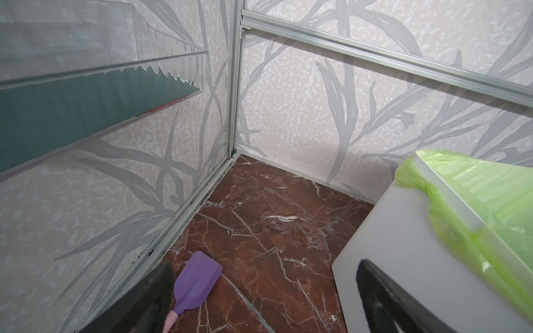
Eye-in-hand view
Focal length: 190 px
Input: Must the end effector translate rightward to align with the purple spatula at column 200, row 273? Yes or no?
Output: no
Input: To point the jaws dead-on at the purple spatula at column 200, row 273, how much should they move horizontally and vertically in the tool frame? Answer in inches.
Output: left by 4.9 inches, down by 10.1 inches
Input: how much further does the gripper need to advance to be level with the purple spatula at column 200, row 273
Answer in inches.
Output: 7.2 inches
